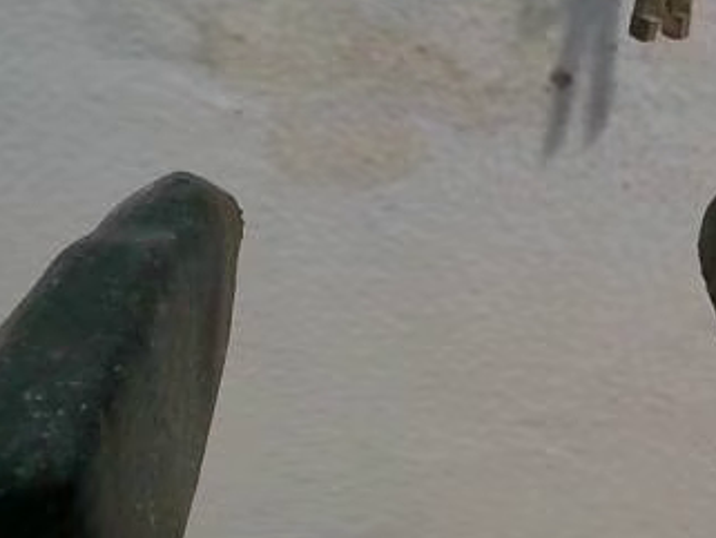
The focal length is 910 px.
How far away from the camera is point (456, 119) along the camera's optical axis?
0.196m

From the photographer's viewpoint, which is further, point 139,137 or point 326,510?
point 326,510

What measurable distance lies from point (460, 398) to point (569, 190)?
7.6 centimetres

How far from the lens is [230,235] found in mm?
103

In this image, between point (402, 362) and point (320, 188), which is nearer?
point (320, 188)

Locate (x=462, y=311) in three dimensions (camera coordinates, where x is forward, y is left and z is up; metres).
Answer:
(0.231, -0.027, -0.010)

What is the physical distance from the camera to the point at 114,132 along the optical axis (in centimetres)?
22.0

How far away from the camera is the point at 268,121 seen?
20.8cm

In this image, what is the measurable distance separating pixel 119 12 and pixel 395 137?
0.068m

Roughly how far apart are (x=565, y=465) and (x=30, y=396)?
8.42 inches

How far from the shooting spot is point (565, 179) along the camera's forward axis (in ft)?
0.652

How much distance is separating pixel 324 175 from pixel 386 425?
8.5 centimetres

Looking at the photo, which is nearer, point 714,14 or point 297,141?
point 714,14

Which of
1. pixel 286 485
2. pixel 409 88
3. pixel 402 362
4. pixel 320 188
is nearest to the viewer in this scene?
pixel 409 88

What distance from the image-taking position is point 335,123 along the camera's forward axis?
205mm

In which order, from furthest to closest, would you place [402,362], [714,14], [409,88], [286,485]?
[286,485]
[402,362]
[409,88]
[714,14]

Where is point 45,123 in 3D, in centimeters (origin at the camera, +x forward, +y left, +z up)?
(22.3, 7.7, 3.6)

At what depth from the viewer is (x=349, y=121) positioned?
203 millimetres

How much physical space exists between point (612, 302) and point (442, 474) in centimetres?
8.4

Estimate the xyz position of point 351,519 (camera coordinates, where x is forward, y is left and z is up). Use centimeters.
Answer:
(29.8, 0.2, -7.9)

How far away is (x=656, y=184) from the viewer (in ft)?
0.635

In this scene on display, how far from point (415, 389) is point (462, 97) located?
0.305 ft

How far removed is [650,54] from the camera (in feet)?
0.572
